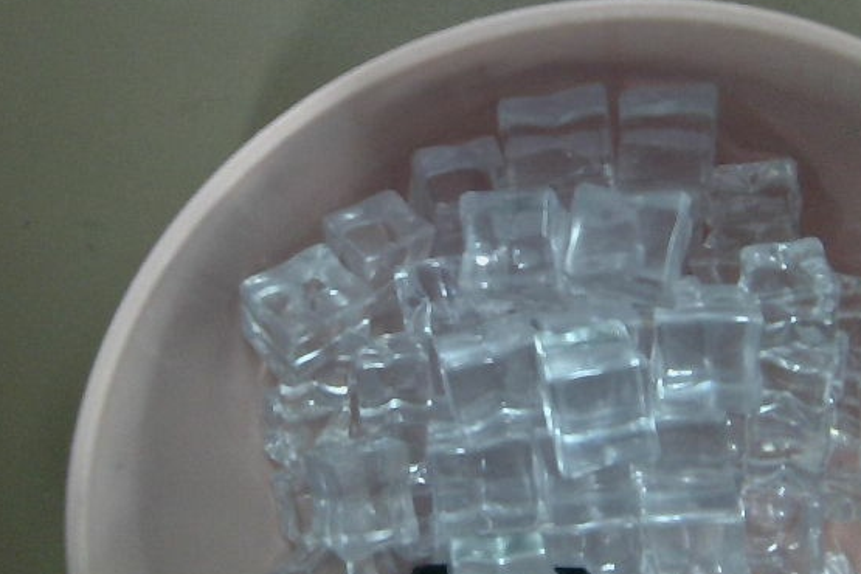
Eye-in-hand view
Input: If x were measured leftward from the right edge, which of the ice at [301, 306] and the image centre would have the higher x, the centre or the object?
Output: The object
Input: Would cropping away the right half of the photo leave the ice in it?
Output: Yes
